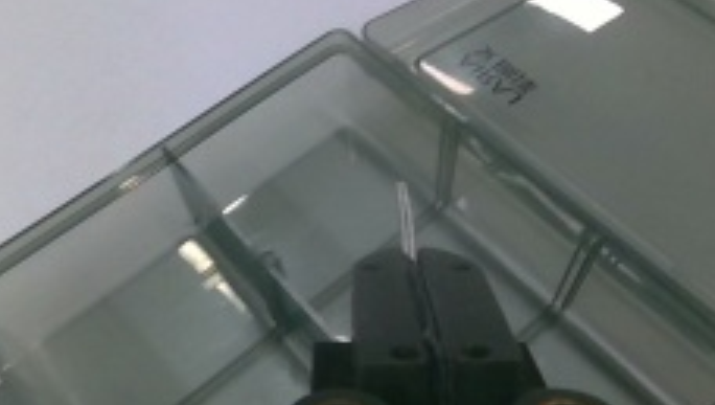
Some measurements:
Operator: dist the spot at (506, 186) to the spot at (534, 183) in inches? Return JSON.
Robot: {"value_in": 0.5}
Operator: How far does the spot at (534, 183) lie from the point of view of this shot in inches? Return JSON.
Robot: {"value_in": 7.2}
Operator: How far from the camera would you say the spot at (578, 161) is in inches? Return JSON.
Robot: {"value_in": 8.8}
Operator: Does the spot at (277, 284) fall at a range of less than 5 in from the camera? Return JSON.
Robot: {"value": false}
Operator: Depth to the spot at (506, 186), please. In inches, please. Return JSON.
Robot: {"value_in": 7.6}
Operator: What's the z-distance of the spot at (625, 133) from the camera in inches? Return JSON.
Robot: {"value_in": 9.0}
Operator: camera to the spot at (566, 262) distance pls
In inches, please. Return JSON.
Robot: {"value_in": 7.3}
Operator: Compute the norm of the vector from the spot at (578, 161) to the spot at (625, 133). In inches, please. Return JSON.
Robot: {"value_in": 0.8}
